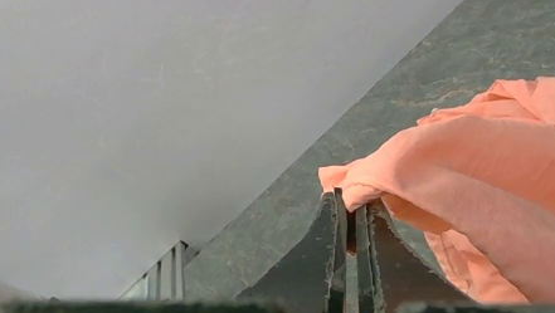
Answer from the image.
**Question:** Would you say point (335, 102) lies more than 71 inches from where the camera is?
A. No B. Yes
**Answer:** A.

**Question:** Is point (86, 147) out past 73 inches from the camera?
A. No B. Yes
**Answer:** A.

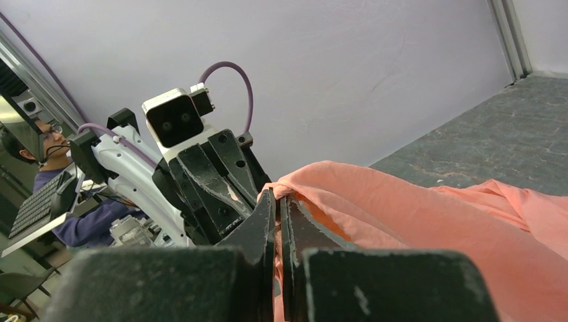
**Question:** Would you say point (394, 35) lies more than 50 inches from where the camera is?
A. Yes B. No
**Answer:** B.

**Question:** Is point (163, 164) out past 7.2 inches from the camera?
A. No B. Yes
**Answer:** B.

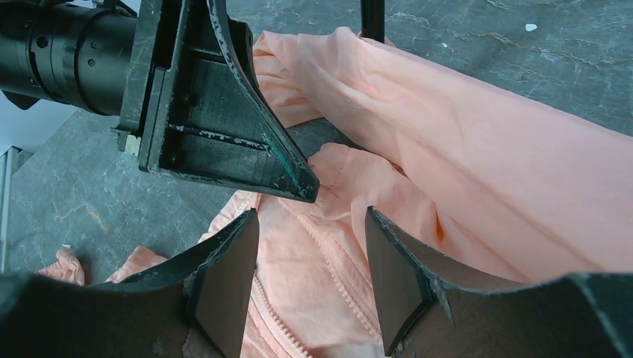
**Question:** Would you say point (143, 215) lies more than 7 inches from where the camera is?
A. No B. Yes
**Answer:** B.

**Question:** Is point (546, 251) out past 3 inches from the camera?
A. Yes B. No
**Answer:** A.

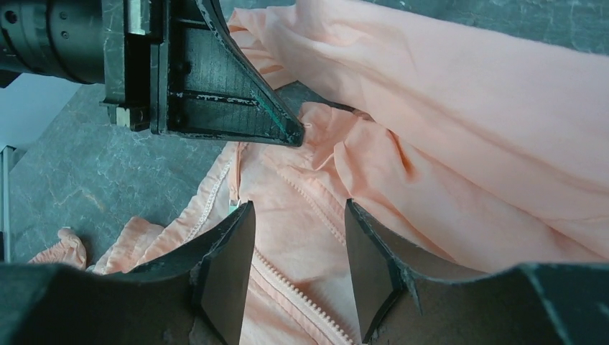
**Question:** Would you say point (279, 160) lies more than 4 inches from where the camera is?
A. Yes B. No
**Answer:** A.

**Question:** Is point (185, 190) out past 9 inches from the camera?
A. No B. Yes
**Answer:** B.

